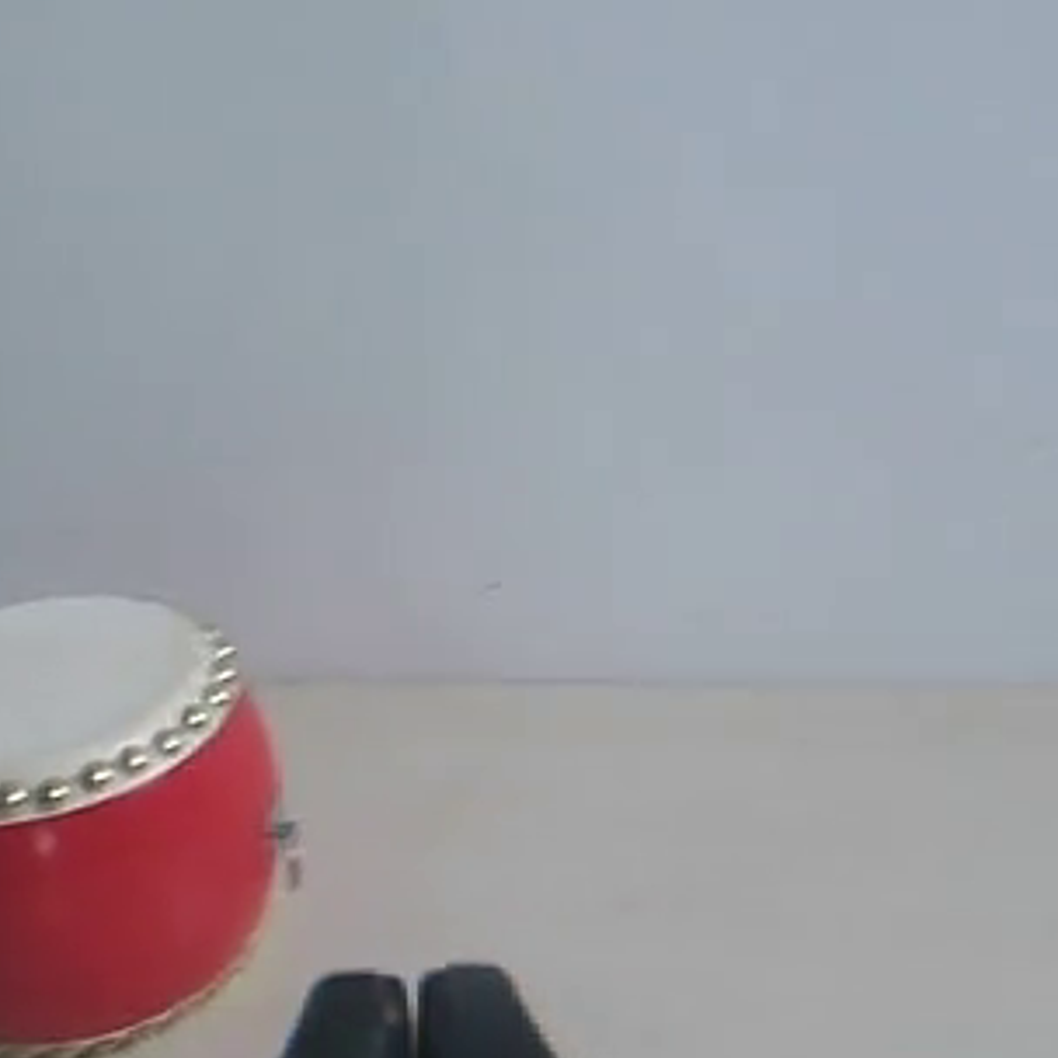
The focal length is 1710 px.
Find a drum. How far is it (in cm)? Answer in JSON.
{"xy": [60, 830], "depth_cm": 48.0}
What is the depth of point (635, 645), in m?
0.68
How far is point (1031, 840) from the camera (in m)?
0.57
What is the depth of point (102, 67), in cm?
59.3
